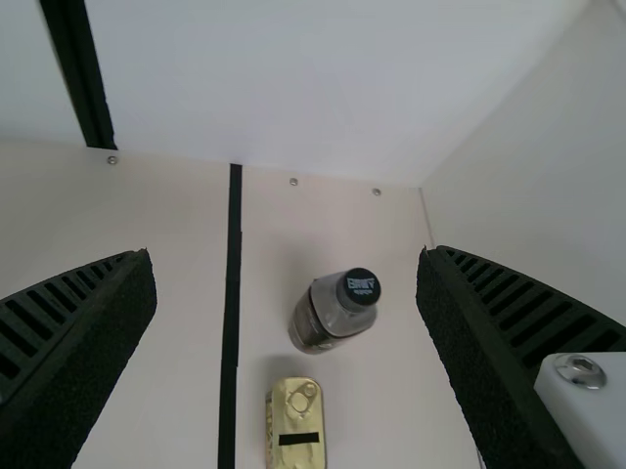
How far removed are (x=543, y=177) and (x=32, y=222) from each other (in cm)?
60.1

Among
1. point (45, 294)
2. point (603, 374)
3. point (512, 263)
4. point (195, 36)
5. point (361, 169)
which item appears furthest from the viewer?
point (361, 169)

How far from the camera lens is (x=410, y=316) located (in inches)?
21.50

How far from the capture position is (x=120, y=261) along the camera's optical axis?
0.10 meters

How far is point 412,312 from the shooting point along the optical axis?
549mm

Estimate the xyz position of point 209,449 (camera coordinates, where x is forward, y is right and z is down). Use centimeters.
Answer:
(40.0, -10.9, 22.7)

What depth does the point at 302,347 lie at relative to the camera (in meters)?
0.46

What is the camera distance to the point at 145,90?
44.8 centimetres

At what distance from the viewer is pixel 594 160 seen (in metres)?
0.38

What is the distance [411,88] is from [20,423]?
490 millimetres

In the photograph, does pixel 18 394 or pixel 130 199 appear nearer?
pixel 18 394

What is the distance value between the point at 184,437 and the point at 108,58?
1.344 ft

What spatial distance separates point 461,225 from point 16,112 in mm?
602

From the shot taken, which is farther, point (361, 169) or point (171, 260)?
point (361, 169)

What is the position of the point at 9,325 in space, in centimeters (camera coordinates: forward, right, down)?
(7.6, -6.1, 1.8)

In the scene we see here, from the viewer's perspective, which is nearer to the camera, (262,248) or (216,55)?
(216,55)

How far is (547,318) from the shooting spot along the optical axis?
0.254 feet

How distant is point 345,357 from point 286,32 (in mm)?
384

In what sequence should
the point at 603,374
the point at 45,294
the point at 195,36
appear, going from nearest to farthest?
the point at 603,374 → the point at 45,294 → the point at 195,36

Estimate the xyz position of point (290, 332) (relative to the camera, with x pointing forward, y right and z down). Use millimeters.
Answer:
(473, -29, 121)

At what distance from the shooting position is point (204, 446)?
1.314 ft

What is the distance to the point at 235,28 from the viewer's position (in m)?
0.39

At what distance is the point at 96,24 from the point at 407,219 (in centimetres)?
48.2
